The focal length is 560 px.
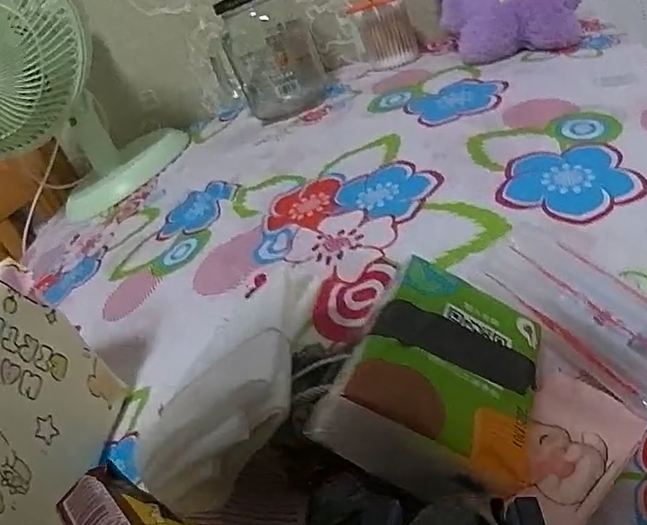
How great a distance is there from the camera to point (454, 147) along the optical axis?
35.1 centimetres

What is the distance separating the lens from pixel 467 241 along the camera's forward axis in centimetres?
26.2

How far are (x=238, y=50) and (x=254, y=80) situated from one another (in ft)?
0.11

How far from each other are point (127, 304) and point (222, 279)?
84 mm

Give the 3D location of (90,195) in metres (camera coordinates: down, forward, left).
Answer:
(-0.084, 0.588, 0.265)

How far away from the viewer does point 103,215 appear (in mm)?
575

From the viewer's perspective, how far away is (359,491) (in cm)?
12.9

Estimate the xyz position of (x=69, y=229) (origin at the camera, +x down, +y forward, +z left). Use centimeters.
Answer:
(-5.0, 59.8, 29.6)

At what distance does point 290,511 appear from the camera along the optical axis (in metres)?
0.18

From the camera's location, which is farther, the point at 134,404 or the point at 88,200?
the point at 88,200

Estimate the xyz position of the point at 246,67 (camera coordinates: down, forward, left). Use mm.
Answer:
(-193, 524, 83)

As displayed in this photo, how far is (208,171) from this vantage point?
0.52 m

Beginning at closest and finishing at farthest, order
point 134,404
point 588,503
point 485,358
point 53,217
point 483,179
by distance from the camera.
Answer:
1. point 588,503
2. point 485,358
3. point 134,404
4. point 483,179
5. point 53,217

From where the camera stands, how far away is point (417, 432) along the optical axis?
5.14 inches

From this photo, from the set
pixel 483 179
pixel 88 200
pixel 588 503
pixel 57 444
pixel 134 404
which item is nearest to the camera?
pixel 588 503

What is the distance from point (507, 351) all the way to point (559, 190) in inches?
5.62

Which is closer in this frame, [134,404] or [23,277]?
[23,277]

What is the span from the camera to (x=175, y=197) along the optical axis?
19.59 inches

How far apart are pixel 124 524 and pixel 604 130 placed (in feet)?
1.06

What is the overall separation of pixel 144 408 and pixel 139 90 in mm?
552

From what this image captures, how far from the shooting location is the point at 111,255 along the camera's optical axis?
18.07 inches

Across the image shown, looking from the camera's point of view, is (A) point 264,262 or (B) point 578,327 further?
(A) point 264,262

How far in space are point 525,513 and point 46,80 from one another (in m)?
0.55
